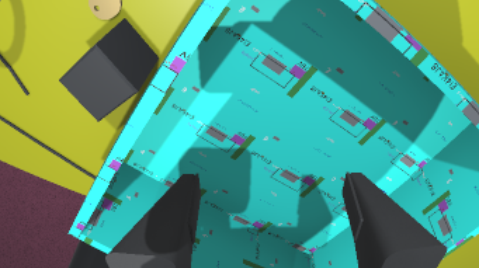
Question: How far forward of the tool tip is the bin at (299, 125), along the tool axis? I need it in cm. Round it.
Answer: 10 cm

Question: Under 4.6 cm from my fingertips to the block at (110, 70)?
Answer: nope

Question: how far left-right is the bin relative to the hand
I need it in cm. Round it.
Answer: 3 cm to the right

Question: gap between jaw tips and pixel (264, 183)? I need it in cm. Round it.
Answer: 14 cm

